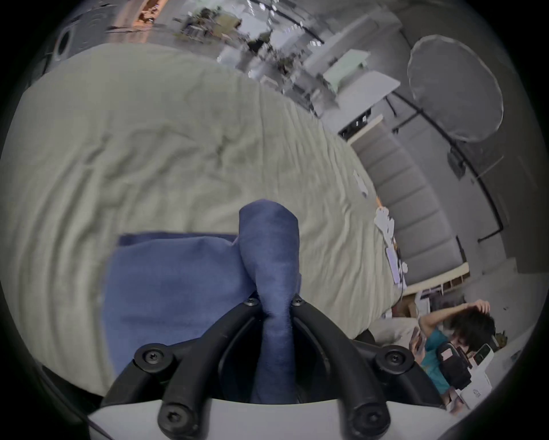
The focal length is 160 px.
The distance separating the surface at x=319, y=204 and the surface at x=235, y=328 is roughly thirty-four centimetres.
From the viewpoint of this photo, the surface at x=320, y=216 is thirty-five centimetres away.
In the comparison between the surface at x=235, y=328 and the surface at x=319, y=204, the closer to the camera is the surface at x=235, y=328.
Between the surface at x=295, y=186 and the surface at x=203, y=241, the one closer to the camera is the surface at x=203, y=241.
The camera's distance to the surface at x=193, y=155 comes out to twenty-two centimetres.
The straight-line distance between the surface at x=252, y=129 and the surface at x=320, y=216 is twenty-six centimetres.
